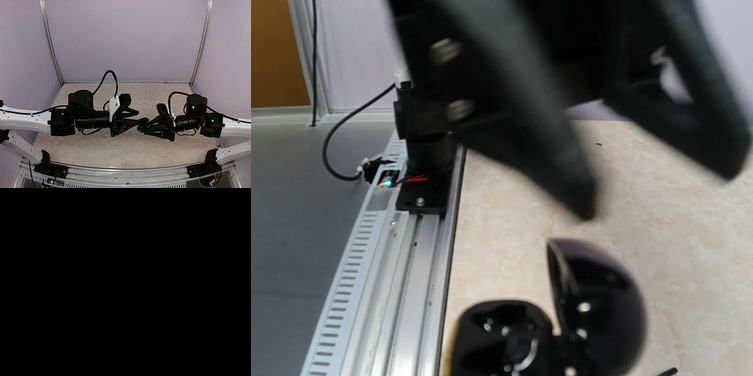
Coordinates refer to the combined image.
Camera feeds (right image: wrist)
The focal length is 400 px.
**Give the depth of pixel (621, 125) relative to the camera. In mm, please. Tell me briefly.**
Seen from the camera, pixel (621, 125) lies at a depth of 723 millimetres.

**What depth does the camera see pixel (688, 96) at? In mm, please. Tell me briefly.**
Pixel (688, 96) has a depth from the camera of 96 millimetres.

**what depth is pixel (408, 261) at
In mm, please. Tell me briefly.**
The z-distance from the camera to pixel (408, 261) is 458 millimetres.

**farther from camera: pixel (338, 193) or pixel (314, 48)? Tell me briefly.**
Of pixel (338, 193) and pixel (314, 48), the one sitting further away is pixel (314, 48).

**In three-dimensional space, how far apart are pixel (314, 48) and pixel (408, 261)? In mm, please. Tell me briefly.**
distance from pixel (314, 48) to pixel (408, 261) is roughly 457 millimetres

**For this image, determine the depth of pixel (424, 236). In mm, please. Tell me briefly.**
The camera is separated from pixel (424, 236) by 492 millimetres.

